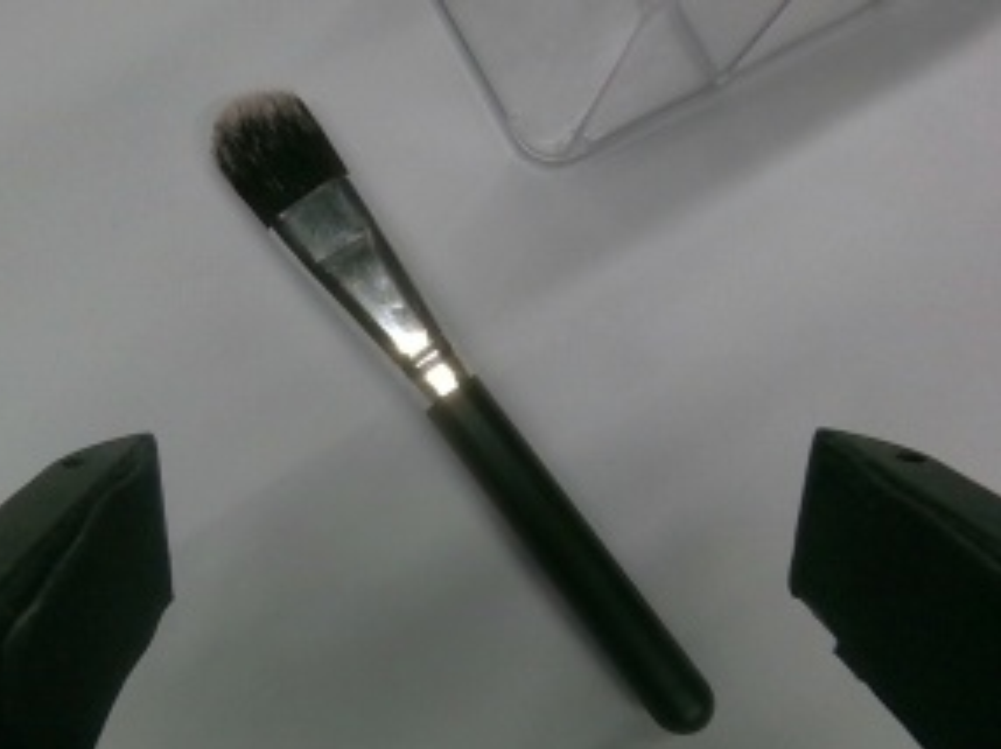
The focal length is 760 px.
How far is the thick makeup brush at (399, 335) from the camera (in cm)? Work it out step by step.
Real size ≈ 14.3 cm
Edge pixels: (236, 99), (675, 732)
Apparent size = sqrt((675 - 236)^2 + (732 - 99)^2) = 770 px
Depth = focal length * real size / apparent size = 760 * 14.3 / 770 = 14.1 cm
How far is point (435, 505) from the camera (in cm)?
14.3
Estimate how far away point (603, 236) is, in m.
0.149
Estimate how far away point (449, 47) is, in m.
0.151
